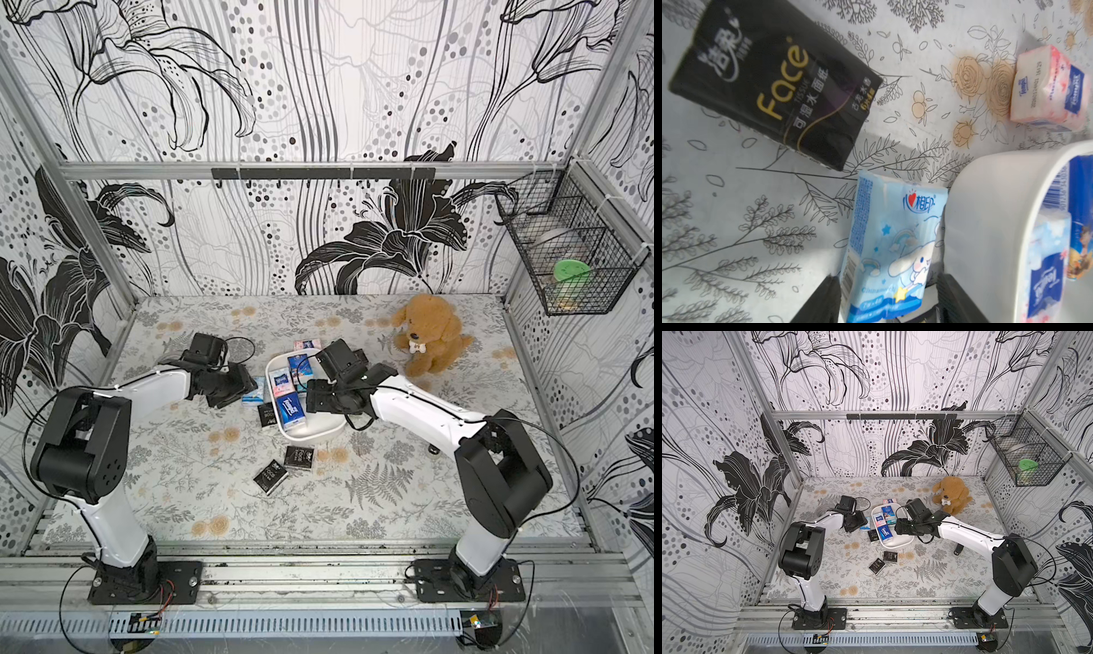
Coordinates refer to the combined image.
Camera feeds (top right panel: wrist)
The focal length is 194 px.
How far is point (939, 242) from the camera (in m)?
0.158
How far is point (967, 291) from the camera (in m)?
0.129
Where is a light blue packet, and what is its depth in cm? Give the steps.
Position in the image: (895, 244)
Edges: (874, 322), (904, 181)
Span in pixels = √((904 − 874)² + (322 − 181)²) = 144 px
True span ≈ 7.1 cm
Distance from the camera = focal length × true span ÷ span in pixels = 194 × 7.1 ÷ 144 = 9.6 cm
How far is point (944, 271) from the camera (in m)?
0.157
